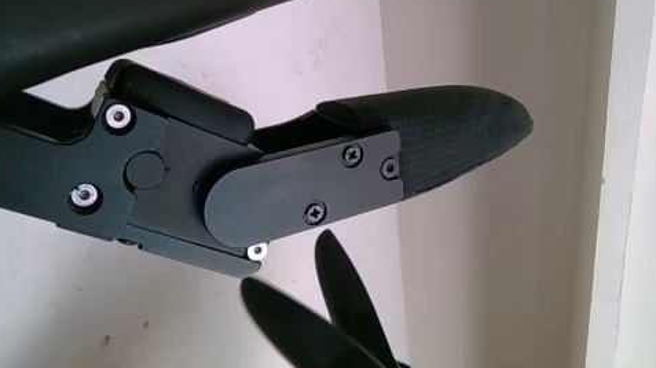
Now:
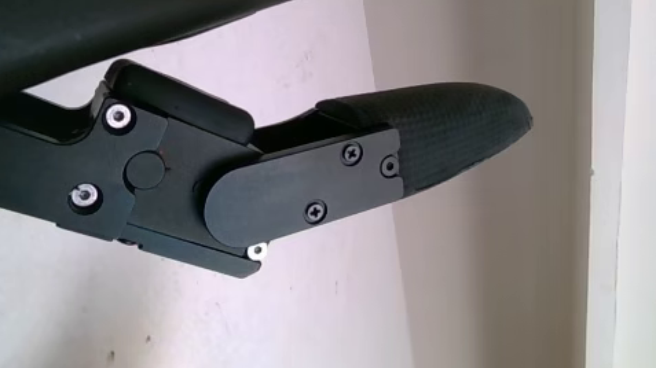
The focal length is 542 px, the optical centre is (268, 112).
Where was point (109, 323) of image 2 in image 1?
[105, 305]
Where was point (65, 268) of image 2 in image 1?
[61, 242]
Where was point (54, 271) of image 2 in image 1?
[49, 244]
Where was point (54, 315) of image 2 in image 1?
[46, 292]
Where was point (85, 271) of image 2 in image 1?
[82, 247]
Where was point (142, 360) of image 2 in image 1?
[137, 347]
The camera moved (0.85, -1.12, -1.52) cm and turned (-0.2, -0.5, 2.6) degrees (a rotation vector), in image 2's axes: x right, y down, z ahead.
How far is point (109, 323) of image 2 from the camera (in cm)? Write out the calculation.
Match in image 1: (105, 305)
Lens distortion: small
Corrected for the turn = (105, 305) rotated by (0.2, 0.5, -2.6) degrees = (119, 309)
Parallax in y = 309 - 323 = -14 px
Pixels from centre = 309 - 112 = 197 px
Depth = (focal length * move down - pixels from centre * move ahead) / parallax = (542 * (-1.12) - 197 * (-1.52)) / (-14) = (-607.04 - (-299.44)) / (-14) = -307.6 / (-14) = 22.0 cm
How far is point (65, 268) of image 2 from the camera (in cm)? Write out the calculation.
Match in image 1: (61, 242)
Lens distortion: small
Corrected for the turn = (61, 242) rotated by (0.2, 0.5, -2.6) degrees = (73, 249)
Parallax in y = 249 - 268 = -19 px
Pixels from centre = 249 - 112 = 137 px
Depth = (focal length * move down - pixels from centre * move ahead) / parallax = (542 * (-1.12) - 137 * (-1.52)) / (-19) = (-607.04 - (-208.24)) / (-19) = -398.8 / (-19) = 21.0 cm
